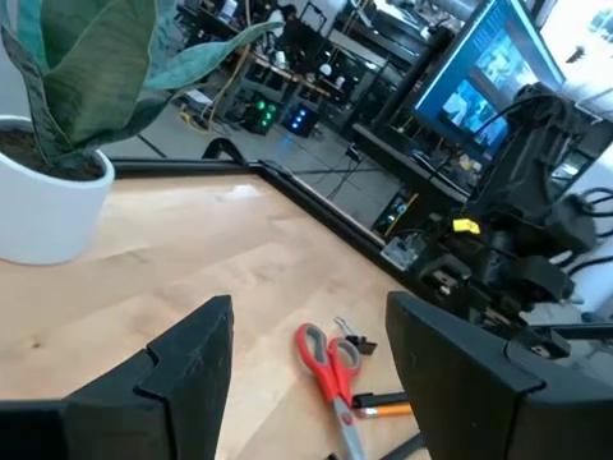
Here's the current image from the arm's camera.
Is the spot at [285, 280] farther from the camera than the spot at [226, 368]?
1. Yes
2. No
1.
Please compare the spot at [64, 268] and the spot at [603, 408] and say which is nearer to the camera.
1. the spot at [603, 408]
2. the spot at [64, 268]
1.
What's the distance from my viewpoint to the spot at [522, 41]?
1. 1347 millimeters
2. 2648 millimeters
1.
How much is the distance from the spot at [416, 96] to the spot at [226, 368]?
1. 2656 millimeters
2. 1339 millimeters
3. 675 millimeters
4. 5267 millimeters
2.
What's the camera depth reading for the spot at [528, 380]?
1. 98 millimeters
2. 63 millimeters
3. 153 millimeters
2.
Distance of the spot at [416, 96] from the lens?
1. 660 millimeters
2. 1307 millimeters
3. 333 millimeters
2.
